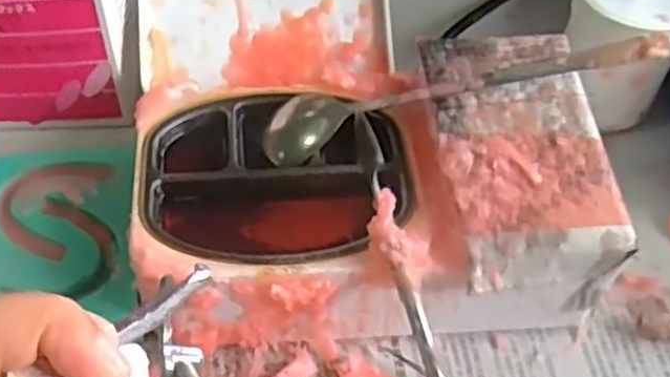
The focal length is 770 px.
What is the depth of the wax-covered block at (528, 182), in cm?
33.7
